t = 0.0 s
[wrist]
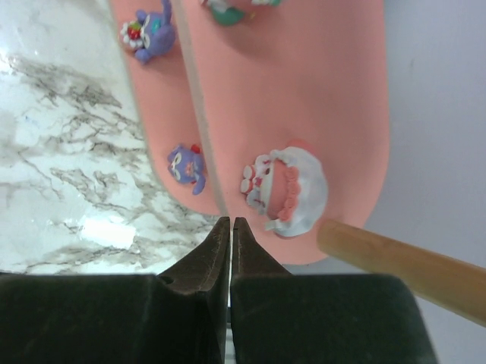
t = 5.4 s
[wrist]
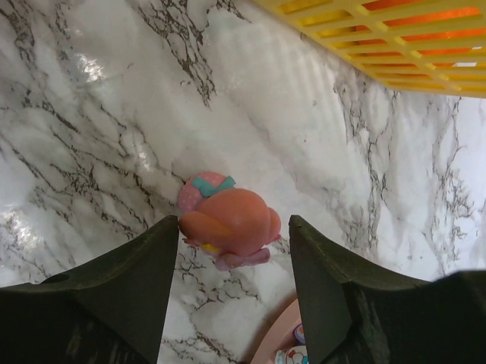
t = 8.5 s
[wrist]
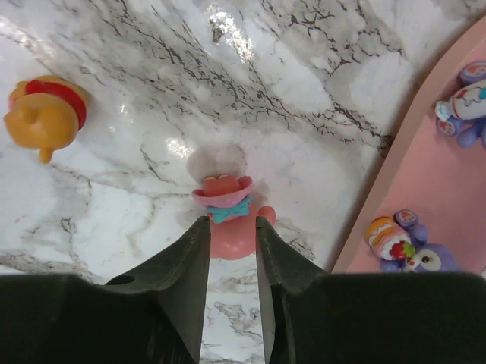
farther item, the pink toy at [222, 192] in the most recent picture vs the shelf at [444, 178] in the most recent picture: shelf
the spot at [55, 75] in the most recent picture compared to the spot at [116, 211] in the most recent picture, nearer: spot at [55, 75] in the most recent picture
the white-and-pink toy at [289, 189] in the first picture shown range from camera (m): 0.159
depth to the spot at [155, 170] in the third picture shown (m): 0.189
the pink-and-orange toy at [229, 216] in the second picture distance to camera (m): 0.150
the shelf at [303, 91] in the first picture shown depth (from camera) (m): 0.218
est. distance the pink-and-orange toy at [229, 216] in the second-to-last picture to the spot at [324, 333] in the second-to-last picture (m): 0.078
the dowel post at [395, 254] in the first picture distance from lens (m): 0.194
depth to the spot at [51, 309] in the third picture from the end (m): 0.032
